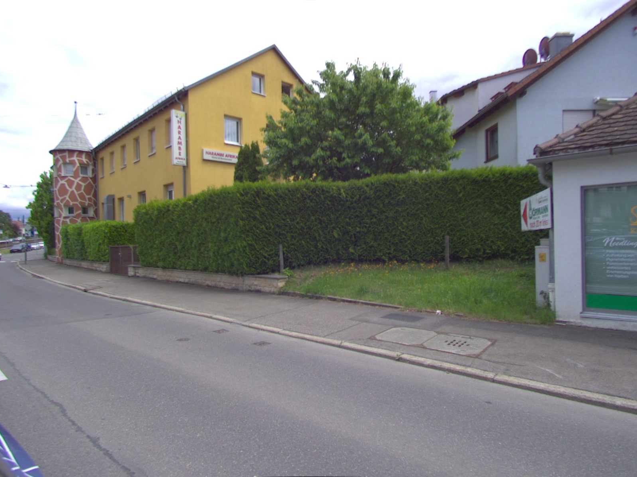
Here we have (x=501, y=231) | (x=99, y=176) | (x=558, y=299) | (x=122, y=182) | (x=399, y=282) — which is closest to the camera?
(x=558, y=299)

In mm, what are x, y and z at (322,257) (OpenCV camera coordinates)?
(113, 505, 10903)

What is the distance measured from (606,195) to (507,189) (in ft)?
14.9

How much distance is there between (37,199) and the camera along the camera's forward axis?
129ft

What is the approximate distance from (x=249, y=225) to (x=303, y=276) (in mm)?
2012

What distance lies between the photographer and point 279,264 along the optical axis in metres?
11.0

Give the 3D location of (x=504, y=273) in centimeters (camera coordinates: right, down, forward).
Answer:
(469, 86, 1009)

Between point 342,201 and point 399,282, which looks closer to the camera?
point 399,282

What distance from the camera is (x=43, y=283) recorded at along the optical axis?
1766cm

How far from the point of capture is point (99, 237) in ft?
67.3

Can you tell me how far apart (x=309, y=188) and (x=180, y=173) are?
36.0 ft

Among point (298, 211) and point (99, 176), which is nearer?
point (298, 211)

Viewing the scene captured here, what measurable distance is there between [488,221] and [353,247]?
3611 millimetres

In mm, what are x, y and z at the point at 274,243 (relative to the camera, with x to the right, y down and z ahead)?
(-1208, 134, 10915)

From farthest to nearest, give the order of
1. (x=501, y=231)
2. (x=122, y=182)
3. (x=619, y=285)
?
(x=122, y=182) > (x=501, y=231) > (x=619, y=285)

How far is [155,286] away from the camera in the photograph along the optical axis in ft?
45.7

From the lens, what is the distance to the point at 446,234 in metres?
10.6

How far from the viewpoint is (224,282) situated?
12.0m

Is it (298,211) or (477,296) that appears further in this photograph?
(298,211)

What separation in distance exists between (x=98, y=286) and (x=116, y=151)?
1529 cm

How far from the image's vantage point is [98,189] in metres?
29.9

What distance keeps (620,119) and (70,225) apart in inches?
1261

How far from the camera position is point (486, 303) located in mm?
7430
